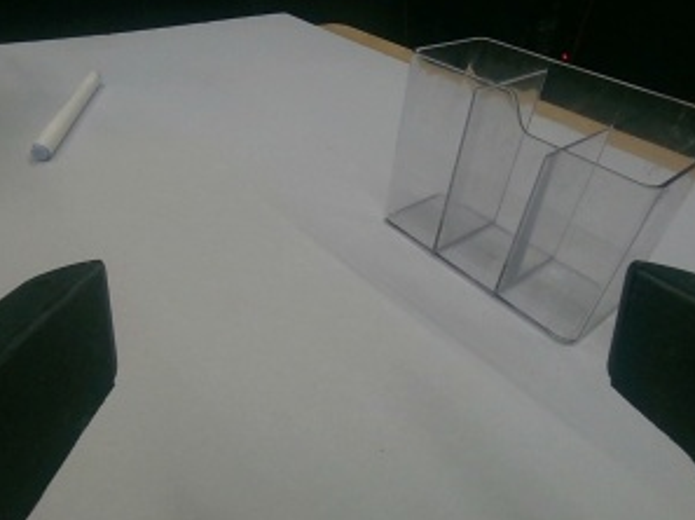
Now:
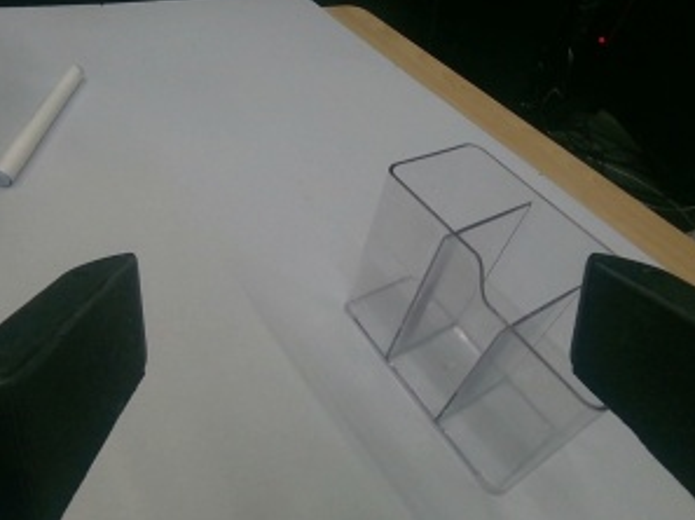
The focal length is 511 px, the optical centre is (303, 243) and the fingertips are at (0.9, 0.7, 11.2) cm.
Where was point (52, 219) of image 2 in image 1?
[92, 180]
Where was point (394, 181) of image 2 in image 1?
[418, 62]
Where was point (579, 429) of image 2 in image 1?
[640, 223]
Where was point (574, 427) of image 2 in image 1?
[637, 222]
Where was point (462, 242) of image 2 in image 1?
[495, 88]
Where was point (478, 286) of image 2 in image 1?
[517, 125]
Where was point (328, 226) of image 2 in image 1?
[352, 168]
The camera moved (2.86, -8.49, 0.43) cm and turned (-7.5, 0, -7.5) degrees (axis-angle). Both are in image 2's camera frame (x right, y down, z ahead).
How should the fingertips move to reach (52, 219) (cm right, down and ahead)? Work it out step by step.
In image 1: (92, 180)
Lens distortion: small
With the camera's turn undone = (92, 180) rotated by (7.5, 0, 7.5) degrees = (101, 83)
Shift in y = 83 - 219 = -136 px
Pixels from centre = 83 - 243 = -160 px
Depth = (focal length * move down - pixels from centre * move ahead) / shift = (511 * (-8.49) - (-160) * 0.43) / (-136) = (-4338.39 - (-68.8)) / (-136) = -4269.59 / (-136) = 31.4 cm
Right of the camera = (x - centre x) * depth / focal length = (52 - 303) * 31.4 / 511 = -15.4 cm
Down from the camera = (y - centre y) * depth / focal length = (219 - 243) * 31.4 / 511 = -1.5 cm
Offset = (right, down, depth) - fingertips = (-15.4, -1.5, 31.4) - (0.9, 0.7, 11.2) = (-16.3, -2.2, 20.2) cm
Between the fingers? no
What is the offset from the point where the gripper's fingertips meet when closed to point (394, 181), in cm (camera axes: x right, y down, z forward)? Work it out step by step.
In image 1: (418, 62)
Lens distortion: small
With the camera's turn undone = (418, 62) rotated by (7.5, 0, 7.5) degrees = (453, 1)
Shift in y = 1 - 181 = -180 px
Pixels from centre = 1 - 243 = -242 px
Depth = (focal length * move down - pixels from centre * move ahead) / shift = (511 * (-8.49) - (-242) * 0.43) / (-180) = (-4338.39 - (-104.06)) / (-180) = -4234.33 / (-180) = 23.5 cm
Right of the camera = (x - centre x) * depth / focal length = (394 - 303) * 23.5 / 511 = 4.2 cm
Down from the camera = (y - centre y) * depth / focal length = (181 - 243) * 23.5 / 511 = -2.9 cm
Offset = (right, down, depth) - fingertips = (4.2, -2.9, 23.5) - (0.9, 0.7, 11.2) = (3.3, -3.6, 12.3) cm
Between the fingers? no
